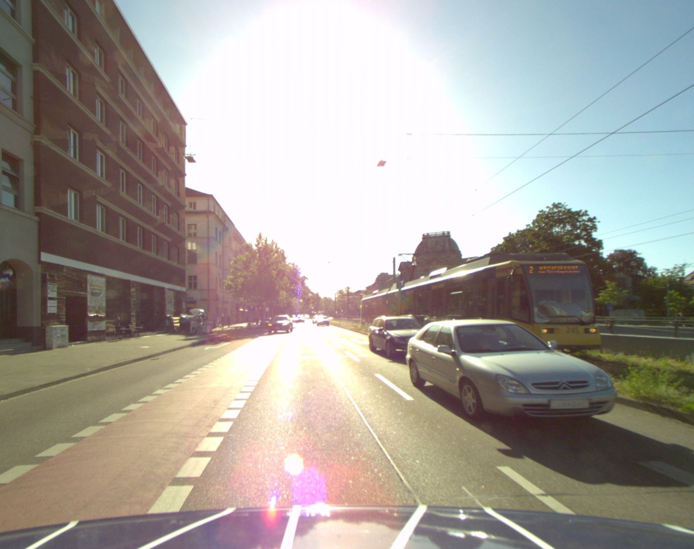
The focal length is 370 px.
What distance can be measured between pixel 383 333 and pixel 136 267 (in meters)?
19.1

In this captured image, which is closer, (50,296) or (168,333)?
(50,296)

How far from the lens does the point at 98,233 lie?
63.7 feet

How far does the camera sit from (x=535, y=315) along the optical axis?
1211 centimetres

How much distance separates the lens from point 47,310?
48.7 feet

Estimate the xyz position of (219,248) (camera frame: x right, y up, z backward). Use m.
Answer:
(-17.99, 3.59, -50.70)

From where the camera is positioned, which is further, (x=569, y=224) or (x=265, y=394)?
(x=569, y=224)

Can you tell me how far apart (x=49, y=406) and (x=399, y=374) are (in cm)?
843

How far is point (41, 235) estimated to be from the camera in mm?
14954

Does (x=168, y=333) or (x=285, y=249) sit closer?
(x=168, y=333)

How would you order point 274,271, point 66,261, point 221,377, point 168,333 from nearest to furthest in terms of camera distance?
point 221,377
point 66,261
point 168,333
point 274,271

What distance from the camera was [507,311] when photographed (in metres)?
13.7

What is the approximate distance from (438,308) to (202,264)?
125 ft

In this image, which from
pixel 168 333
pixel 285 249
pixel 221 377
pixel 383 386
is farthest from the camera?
pixel 285 249

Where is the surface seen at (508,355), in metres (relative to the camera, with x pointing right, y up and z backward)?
(2.80, -1.46, -6.93)

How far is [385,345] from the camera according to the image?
43.7 ft

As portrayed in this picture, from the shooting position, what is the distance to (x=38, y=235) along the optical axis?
586 inches

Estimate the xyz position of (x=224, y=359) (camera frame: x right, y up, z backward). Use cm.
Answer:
(-503, -342, -1429)

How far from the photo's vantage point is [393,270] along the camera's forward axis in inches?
1571

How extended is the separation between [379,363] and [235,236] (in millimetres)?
53933

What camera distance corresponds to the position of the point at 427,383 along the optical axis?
708cm

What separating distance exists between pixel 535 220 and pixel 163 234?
206 ft

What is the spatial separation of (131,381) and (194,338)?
1710 centimetres
